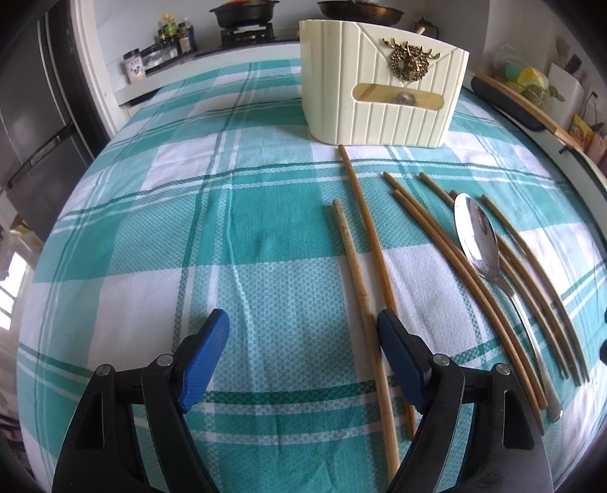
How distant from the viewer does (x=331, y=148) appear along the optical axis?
0.21 meters

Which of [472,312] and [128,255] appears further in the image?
[128,255]

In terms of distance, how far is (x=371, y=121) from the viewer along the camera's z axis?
0.620ft

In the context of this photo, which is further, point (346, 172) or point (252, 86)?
point (252, 86)

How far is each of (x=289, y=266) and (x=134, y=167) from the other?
0.24 m

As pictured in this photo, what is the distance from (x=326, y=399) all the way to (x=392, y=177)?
168 millimetres

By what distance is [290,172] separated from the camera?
0.19m

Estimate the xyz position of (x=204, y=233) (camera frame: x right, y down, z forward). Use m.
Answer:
(-0.068, -0.012, 0.155)

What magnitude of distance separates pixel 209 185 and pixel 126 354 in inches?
5.80

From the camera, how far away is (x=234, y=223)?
0.523 feet

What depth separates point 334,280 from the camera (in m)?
0.13

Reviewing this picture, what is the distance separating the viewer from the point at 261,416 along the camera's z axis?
0.09m

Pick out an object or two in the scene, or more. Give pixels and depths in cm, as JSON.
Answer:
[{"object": "cream utensil holder", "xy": [383, 82], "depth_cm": 15.4}, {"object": "metal spoon", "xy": [480, 243], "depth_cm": 12.8}]

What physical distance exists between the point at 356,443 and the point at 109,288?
7.46 inches

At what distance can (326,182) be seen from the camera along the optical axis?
18.0 centimetres

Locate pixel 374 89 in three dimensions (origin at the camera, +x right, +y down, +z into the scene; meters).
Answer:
(0.064, -0.141, 0.162)

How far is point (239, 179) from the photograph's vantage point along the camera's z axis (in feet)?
0.61

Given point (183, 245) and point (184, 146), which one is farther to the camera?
point (184, 146)
